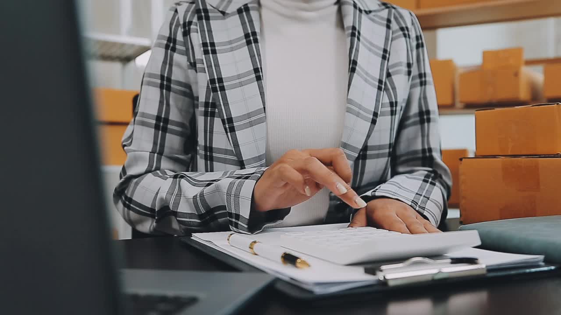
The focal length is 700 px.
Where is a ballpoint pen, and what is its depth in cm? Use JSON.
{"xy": [266, 250], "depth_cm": 66.7}
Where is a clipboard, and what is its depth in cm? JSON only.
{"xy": [386, 286], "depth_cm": 56.9}
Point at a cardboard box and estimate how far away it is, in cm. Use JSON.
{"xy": [499, 85], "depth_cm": 176.2}
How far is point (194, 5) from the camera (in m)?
1.198
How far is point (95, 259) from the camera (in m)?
0.352
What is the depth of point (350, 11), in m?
1.236
